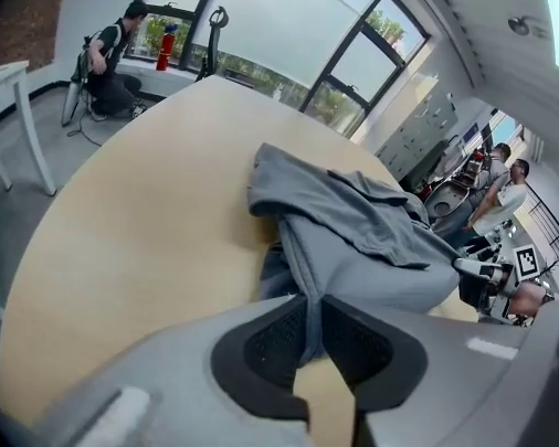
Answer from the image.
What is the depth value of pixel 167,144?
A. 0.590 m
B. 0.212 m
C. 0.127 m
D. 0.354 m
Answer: B
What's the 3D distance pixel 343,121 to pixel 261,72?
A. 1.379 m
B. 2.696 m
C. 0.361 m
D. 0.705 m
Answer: A
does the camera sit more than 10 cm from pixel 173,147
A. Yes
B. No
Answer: A
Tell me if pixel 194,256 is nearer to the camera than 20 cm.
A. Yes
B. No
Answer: A
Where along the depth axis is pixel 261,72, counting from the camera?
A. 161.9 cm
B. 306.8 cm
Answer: A
